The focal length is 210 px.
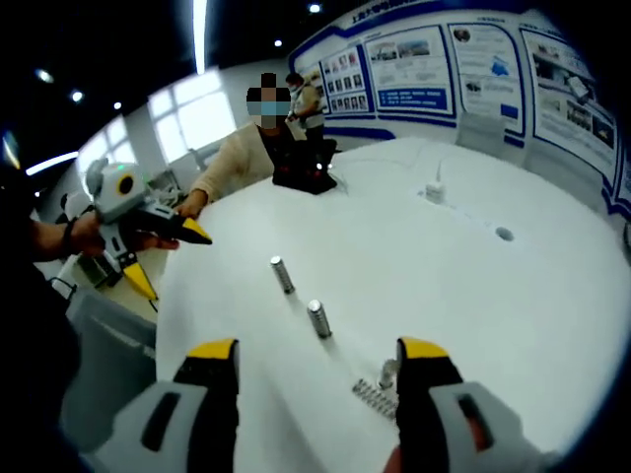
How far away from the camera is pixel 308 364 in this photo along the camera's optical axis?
0.189m

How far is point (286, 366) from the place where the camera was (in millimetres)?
190

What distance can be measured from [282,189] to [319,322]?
1.550 ft

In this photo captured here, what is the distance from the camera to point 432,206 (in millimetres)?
373

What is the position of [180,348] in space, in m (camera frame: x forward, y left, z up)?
(0.218, 0.195, -0.148)

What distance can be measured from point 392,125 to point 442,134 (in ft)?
2.450

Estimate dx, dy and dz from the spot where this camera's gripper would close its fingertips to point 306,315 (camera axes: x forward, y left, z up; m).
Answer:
(0.114, 0.019, -0.025)

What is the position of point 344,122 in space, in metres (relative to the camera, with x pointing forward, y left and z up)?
(3.032, -0.430, 2.037)

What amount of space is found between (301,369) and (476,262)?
27.4 centimetres

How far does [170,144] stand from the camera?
2.999 m

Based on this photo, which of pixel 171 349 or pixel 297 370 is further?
pixel 171 349

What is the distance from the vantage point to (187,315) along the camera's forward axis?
0.872ft

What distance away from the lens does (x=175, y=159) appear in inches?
126.23

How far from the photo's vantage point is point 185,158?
3313mm

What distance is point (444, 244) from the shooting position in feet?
0.923

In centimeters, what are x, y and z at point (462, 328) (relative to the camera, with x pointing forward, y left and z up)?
(17.4, -15.9, -9.3)

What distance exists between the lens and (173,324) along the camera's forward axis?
25.3 centimetres

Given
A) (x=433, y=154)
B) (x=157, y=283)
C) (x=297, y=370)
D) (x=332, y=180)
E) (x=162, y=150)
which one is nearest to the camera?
(x=297, y=370)

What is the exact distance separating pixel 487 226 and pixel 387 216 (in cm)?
20.1

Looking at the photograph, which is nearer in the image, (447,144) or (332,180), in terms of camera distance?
(332,180)

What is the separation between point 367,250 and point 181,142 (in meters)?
4.473

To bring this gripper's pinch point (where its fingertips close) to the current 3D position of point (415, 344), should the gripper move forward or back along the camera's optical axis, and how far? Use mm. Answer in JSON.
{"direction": "back", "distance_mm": 35}

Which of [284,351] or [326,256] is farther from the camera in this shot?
[326,256]

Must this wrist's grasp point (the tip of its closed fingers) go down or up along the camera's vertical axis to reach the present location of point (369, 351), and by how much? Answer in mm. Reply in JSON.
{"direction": "down", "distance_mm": 48}

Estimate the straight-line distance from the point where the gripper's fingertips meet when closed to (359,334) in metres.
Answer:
0.097

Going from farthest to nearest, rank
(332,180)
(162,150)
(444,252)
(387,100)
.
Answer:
(162,150) > (387,100) > (332,180) > (444,252)

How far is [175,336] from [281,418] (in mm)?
204
